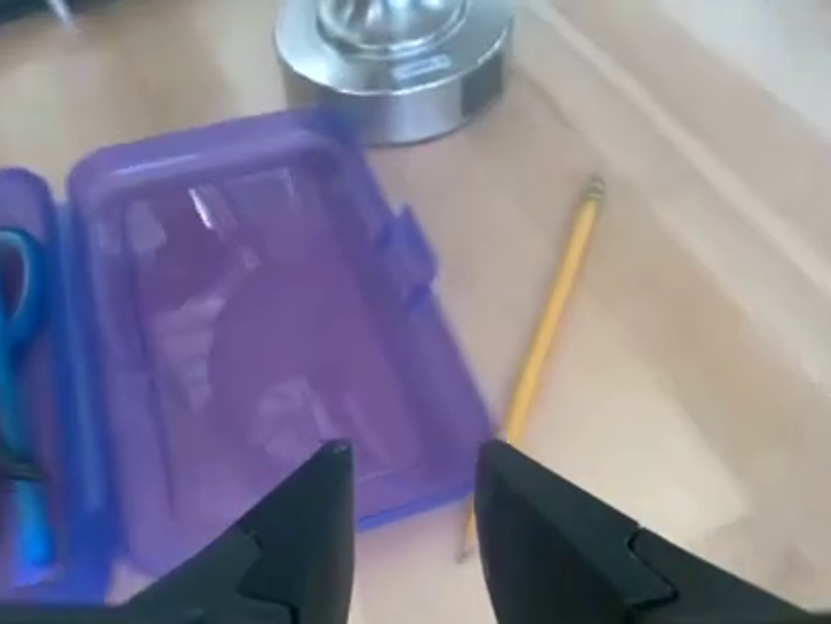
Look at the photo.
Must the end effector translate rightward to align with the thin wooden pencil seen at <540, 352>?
Yes.

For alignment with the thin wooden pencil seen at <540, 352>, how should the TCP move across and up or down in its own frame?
It's 6.1 cm right and 3.0 cm down.

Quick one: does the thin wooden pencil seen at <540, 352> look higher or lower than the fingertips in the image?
The thin wooden pencil seen at <540, 352> is higher in the image.

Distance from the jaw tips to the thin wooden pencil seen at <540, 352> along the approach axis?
15.2 cm from the fingertips.

